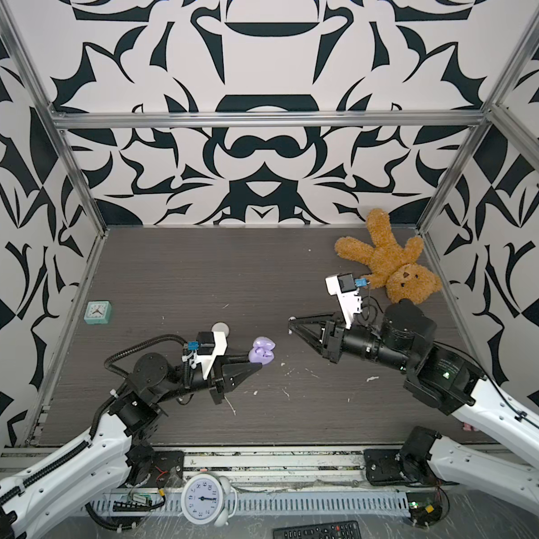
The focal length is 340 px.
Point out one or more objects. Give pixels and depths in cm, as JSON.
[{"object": "white round alarm clock", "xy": [206, 498], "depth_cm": 69.8}, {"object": "green circuit board", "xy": [425, 508], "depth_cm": 71.8}, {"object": "white slotted cable duct", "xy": [247, 502], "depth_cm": 72.0}, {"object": "small teal square clock", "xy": [99, 311], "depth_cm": 99.0}]
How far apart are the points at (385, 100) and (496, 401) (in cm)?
79.5
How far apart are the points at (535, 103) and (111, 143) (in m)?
1.12
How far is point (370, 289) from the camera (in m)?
1.06
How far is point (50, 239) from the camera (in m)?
0.99
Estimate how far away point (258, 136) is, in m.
1.03
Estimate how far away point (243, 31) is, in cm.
81.1
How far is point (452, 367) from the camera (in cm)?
50.1
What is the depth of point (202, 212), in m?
1.24
